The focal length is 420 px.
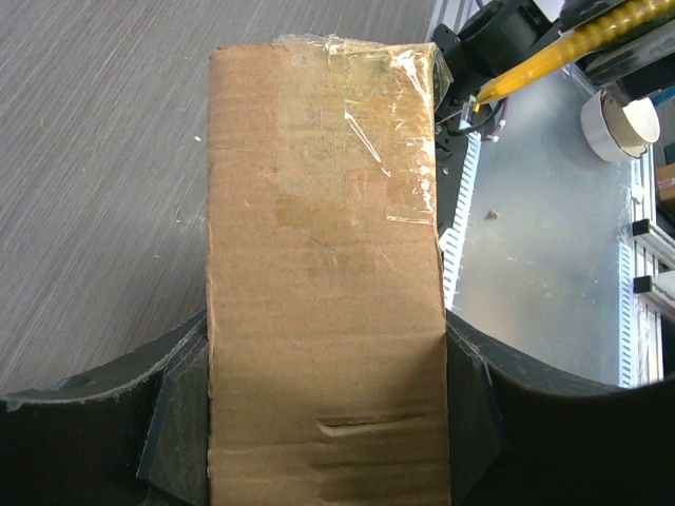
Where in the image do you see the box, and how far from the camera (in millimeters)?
(323,274), 106 millimeters

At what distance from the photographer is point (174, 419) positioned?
83 mm

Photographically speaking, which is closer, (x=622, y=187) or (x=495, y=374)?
(x=495, y=374)

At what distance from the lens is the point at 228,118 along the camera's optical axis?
0.109m

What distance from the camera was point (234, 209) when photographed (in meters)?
0.106

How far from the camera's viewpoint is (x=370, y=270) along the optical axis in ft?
0.351

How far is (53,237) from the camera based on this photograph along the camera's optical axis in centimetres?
29.6

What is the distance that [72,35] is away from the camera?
0.336 m

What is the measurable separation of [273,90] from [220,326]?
64 mm

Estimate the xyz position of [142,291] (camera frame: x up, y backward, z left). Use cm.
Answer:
(-2.8, -31.7, 15.0)

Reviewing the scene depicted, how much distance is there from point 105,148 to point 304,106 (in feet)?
0.931

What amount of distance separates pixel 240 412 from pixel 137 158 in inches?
11.84

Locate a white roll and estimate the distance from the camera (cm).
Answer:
[622,121], 66.6 cm

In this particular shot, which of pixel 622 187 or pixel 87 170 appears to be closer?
pixel 87 170

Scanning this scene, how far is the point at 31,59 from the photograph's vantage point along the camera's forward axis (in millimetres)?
317

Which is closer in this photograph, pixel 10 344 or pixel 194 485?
pixel 194 485

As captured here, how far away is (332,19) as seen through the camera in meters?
0.491

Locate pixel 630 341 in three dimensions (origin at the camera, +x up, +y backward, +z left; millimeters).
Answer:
(-135, -645, -460)

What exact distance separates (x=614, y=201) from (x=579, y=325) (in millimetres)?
282
